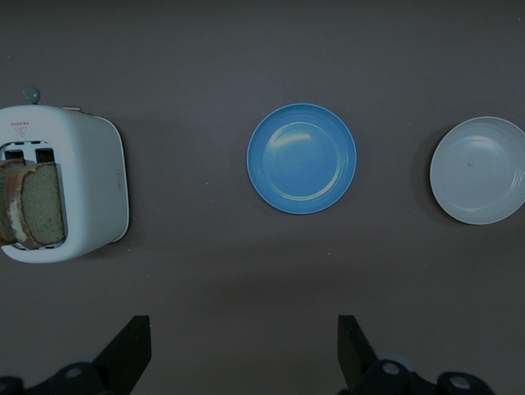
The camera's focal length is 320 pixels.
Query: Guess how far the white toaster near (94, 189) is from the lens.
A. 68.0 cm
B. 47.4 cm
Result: B
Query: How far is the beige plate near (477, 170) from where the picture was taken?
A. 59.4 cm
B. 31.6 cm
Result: A
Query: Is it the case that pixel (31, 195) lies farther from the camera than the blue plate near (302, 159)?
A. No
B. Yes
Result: A
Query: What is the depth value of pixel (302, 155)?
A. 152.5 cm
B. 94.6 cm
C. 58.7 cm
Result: C
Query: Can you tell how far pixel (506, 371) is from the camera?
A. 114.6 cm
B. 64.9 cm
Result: B
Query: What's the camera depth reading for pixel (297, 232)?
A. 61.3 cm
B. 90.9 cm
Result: A
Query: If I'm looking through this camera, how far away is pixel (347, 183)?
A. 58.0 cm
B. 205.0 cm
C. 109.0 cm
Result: A
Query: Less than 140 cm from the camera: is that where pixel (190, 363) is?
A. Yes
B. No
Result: A
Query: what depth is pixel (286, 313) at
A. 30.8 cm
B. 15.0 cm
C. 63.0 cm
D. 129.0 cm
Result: C
